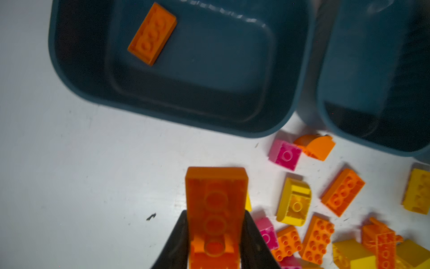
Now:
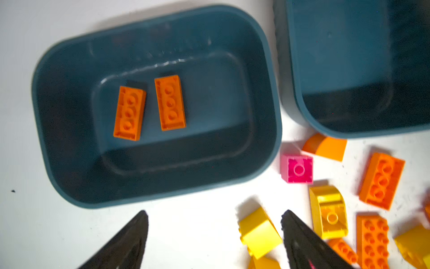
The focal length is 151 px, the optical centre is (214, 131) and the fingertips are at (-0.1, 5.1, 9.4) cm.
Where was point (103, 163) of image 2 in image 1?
[103, 70]
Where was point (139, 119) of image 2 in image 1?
[160, 46]
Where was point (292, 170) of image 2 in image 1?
[282, 154]
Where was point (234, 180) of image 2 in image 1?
[231, 130]
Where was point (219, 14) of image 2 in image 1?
out of view
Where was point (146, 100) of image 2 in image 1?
[173, 31]
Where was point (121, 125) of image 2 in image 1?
[139, 42]
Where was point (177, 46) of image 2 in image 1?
out of view
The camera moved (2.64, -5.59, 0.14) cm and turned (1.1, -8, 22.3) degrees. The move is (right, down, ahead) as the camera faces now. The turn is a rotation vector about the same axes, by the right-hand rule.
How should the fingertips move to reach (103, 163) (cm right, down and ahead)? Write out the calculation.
Match in image 1: (103, 70)
Lens distortion: small, but non-square pixels can throw off triangulation
Depth by eye ≈ 21.2 cm
Right of the camera ≈ -15.5 cm
Down from the camera ≈ 4.3 cm
Offset = (right, down, depth) - fingertips = (-15.5, 4.3, 21.2) - (-0.1, 5.1, 9.4) = (-15.4, -0.8, 11.8) cm
Between the fingers? no
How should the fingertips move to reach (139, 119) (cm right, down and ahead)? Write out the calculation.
Match in image 1: (160, 46)
Lens distortion: small, but non-square pixels can throw off triangulation
Depth by eye ≈ 20.5 cm
Right of the camera ≈ -10.1 cm
Down from the camera ≈ -1.5 cm
Offset = (right, down, depth) - fingertips = (-10.1, -1.5, 20.5) - (-0.1, 5.1, 9.4) = (-10.0, -6.6, 11.1) cm
Between the fingers? no
